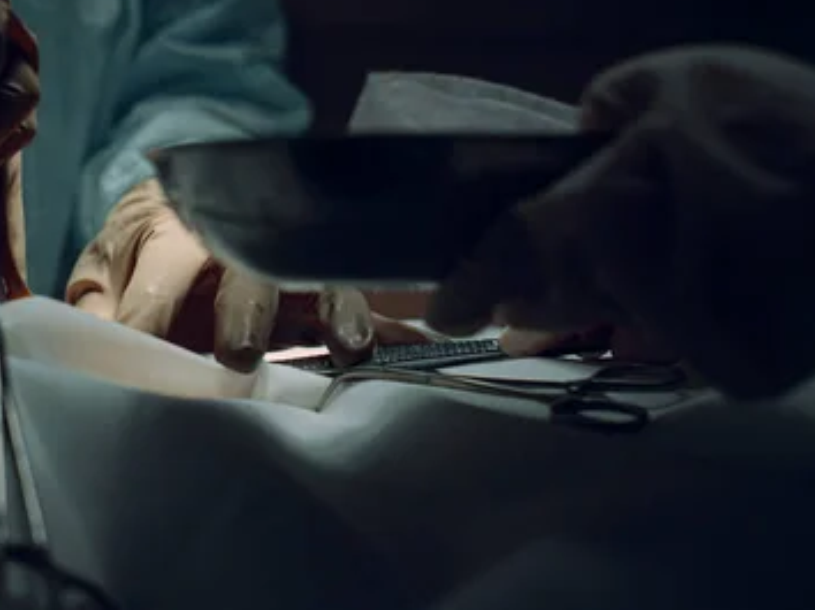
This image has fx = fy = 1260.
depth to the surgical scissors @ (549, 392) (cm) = 50.4
